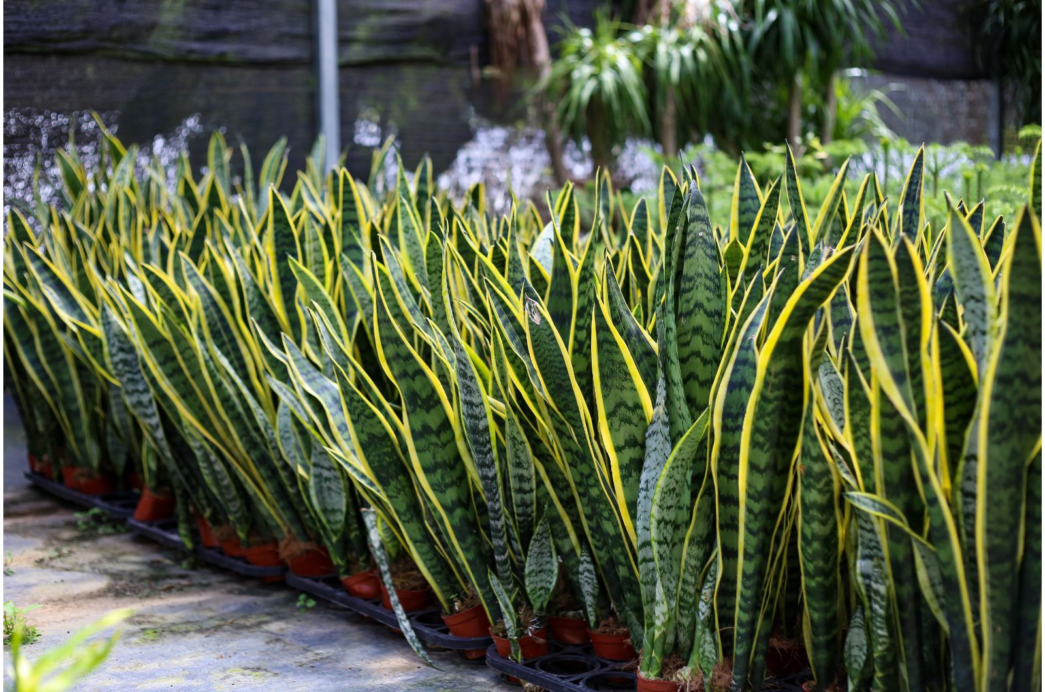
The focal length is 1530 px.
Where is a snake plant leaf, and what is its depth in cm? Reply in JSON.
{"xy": [731, 454], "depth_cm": 237.3}
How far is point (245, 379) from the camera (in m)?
3.106
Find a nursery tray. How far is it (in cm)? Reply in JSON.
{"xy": [385, 615], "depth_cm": 290.1}
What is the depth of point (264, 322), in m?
3.108
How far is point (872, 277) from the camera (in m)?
2.142
